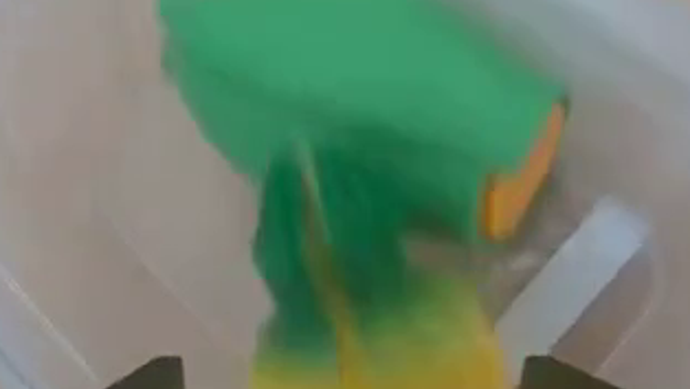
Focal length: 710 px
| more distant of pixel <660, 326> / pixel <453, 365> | pixel <660, 326> |
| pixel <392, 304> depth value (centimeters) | 12.4 |
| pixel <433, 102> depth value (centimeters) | 13.0 |
